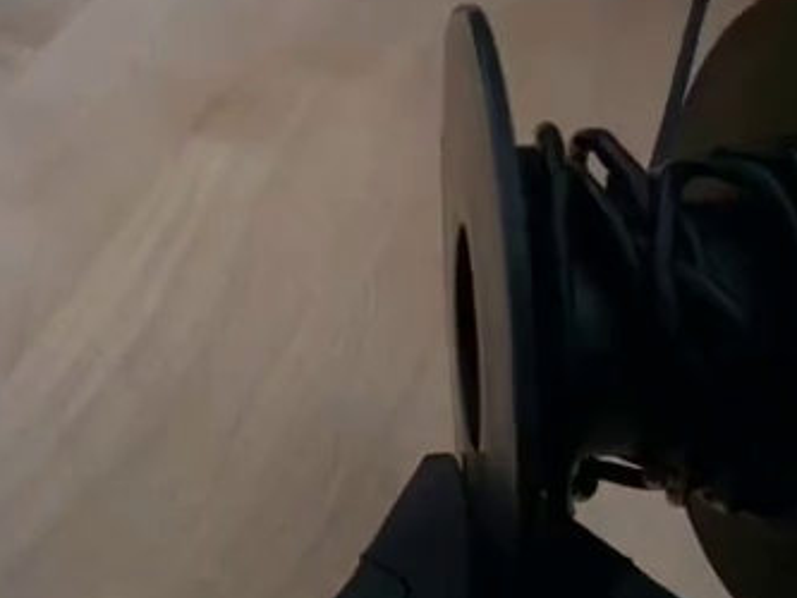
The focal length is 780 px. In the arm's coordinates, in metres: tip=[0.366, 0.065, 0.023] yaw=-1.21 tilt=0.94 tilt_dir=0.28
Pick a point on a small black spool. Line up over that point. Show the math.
Small black spool: pixel (721, 307)
Spot straight below the gripper: (474, 498)
Error right in the image ≈ 0.017 m
Error up in the image ≈ 0.001 m
Image right, in the arm's axes = (cos(yaw), sin(yaw)) = (cos(-1.21), sin(-1.21)) = (0.353, -0.936)
Image up, in the arm's axes = (-sin(yaw), cos(yaw)) = (0.936, 0.353)
Move = error right × image right + error up × image up = 0.017 × (0.353, -0.936) + 0.001 × (0.936, 0.353) = (0.007, -0.016) m
Target = tip + move = (0.366, 0.065) + (0.007, -0.016) = (0.373, 0.049) m
Length of the move = √(0.007² + (-0.016)²) = 0.017 m
Lined up before moving (within 0.02 m)? 0.017 < 0.02, so yes
